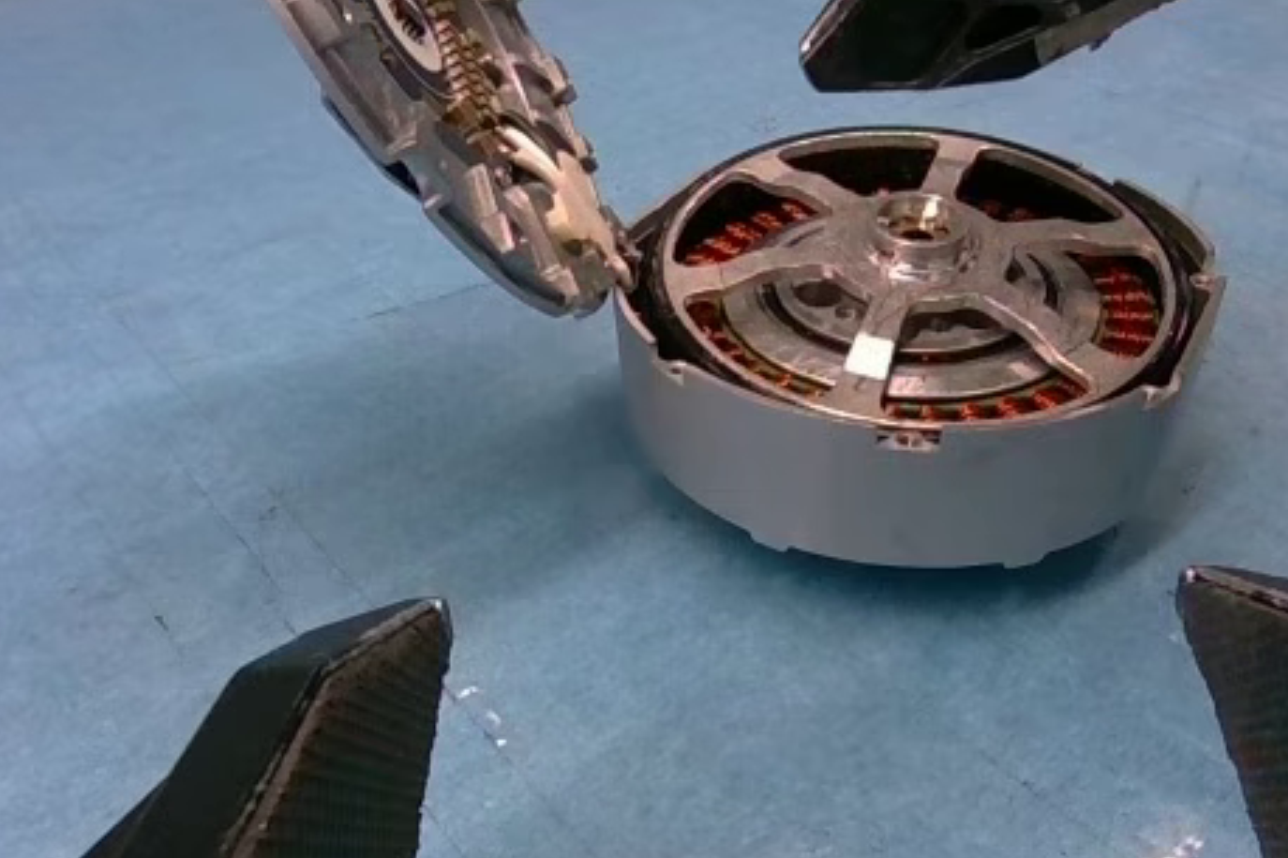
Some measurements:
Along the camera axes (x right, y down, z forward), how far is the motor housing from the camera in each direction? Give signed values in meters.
[0.025, 0.001, 0.146]
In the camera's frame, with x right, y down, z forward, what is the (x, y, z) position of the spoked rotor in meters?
[0.031, -0.026, 0.164]
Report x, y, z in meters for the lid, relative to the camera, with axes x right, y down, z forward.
[-0.041, -0.059, 0.145]
